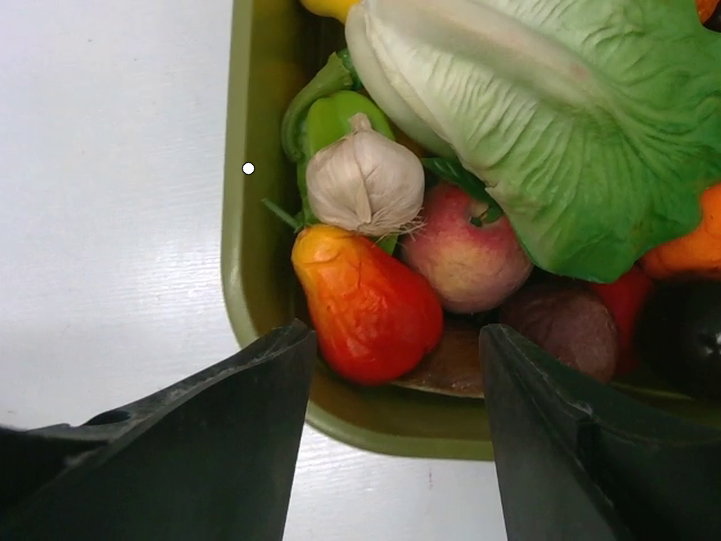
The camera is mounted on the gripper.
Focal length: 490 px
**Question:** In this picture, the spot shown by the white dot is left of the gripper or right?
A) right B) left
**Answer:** B) left

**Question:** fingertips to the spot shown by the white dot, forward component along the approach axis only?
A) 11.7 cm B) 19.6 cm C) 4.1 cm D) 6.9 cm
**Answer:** D) 6.9 cm

